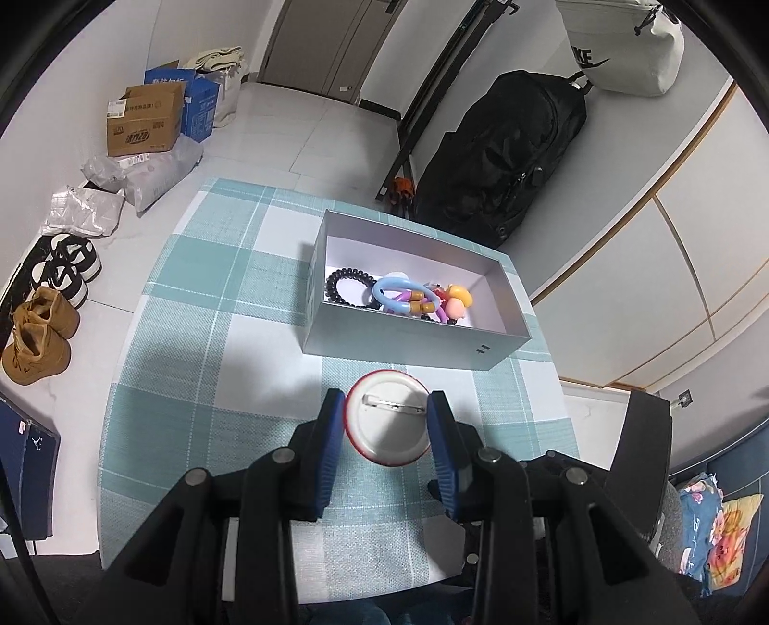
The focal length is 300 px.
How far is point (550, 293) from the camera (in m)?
0.487
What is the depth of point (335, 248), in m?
0.252
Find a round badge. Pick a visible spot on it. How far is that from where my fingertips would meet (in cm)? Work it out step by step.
Where the fingertips would meet: pixel (383, 404), depth: about 13.1 cm
Round badge: pixel (388, 423), depth: about 11.8 cm
Ahead = object depth - fingertip depth = 11.8 - 13.1 = -1.3 cm
Right of the fingertips: about 0.2 cm
Down from the fingertips: about 0.5 cm
Straight-line distance = sqrt(ahead^2 + right^2 + down^2) = sqrt((-1.3)^2 + 0.2^2 + 0.5^2) = 1.4 cm
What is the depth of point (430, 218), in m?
0.578
